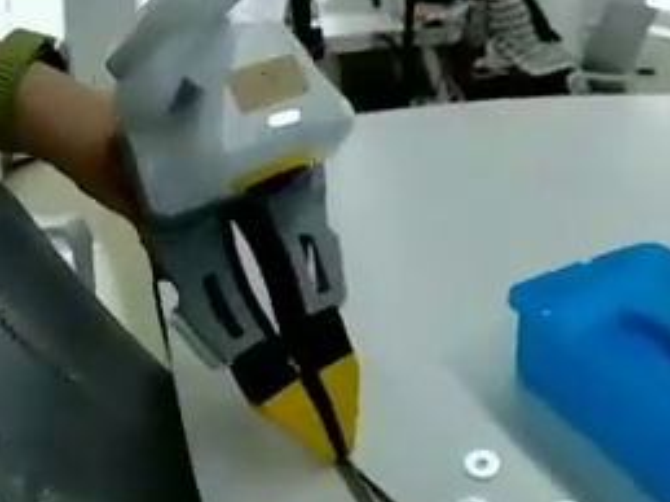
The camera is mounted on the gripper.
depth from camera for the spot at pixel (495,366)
29.1 cm from the camera.

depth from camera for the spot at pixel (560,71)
208.3 cm from the camera.

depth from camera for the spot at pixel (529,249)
40.4 cm from the camera.

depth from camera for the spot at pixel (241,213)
23.9 cm from the camera.

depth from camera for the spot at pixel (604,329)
29.7 cm from the camera.

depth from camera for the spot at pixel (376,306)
35.7 cm from the camera.

